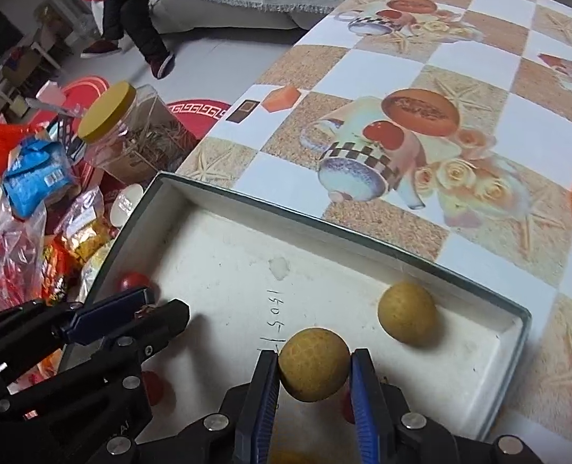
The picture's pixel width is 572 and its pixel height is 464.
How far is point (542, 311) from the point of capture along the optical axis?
0.383ft

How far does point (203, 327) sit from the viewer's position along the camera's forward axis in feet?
0.554

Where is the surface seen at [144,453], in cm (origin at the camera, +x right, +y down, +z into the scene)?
(-3.8, 5.4, 6.3)

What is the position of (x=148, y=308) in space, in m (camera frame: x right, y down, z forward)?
(-0.081, 0.042, 0.176)

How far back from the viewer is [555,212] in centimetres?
13.4

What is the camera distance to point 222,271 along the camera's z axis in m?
0.180

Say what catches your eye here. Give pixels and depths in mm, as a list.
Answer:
- tan longan (314, 365): 102 mm
- desk (559, 91): 163 mm
- white tray (507, 341): 107 mm

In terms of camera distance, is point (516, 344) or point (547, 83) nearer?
point (516, 344)

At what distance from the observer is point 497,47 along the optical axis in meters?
0.199

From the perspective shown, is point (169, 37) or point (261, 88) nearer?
point (261, 88)

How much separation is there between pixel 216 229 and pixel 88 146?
348 millimetres

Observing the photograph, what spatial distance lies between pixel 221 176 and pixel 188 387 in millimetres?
137

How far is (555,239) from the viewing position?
0.128 m

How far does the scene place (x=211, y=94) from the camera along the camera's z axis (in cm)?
126.8

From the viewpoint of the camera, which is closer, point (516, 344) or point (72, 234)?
point (516, 344)

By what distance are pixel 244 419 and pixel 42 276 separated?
47.7 cm

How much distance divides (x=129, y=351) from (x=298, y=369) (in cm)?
6.8

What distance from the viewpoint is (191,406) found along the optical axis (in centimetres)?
15.0
